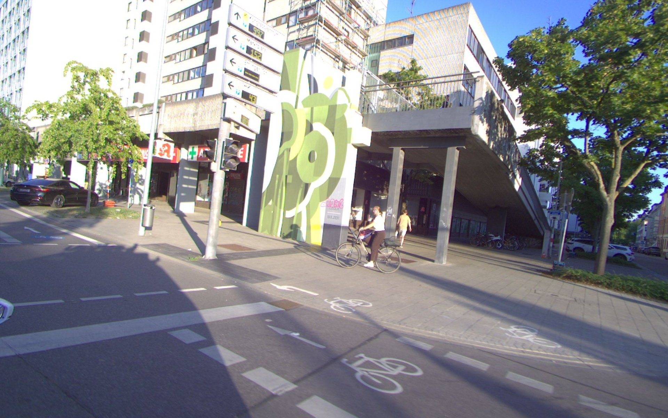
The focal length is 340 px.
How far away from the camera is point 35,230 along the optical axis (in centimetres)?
1116

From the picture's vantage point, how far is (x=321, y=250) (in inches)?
516

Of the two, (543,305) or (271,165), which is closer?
(543,305)

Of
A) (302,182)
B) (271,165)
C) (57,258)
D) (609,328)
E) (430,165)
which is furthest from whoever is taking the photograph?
(430,165)

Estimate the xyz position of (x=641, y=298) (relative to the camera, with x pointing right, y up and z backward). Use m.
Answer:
(9.51, -2.39, -10.66)

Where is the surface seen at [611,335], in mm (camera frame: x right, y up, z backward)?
(5075, -2073, -6306)

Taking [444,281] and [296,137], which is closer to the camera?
[444,281]

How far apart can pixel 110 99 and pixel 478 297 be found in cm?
1663

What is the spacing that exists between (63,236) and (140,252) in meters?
3.10

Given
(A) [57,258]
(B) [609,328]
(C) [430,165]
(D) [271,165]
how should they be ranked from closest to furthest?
(B) [609,328] → (A) [57,258] → (D) [271,165] → (C) [430,165]

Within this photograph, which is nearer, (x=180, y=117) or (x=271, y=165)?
(x=271, y=165)

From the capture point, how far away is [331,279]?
8.35 meters

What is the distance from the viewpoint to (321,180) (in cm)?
1427

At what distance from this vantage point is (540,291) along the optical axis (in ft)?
32.1

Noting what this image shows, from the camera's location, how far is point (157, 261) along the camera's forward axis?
8452 mm

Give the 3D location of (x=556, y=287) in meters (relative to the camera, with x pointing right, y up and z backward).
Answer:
(6.70, -2.03, -10.43)

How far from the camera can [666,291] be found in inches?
414

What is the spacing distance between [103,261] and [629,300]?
46.2 feet

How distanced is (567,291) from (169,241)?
1269 centimetres

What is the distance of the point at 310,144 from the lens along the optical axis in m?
14.6

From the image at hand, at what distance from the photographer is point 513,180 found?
18792 mm

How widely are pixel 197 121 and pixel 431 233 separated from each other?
1999 centimetres

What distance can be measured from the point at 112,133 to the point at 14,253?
9649 millimetres
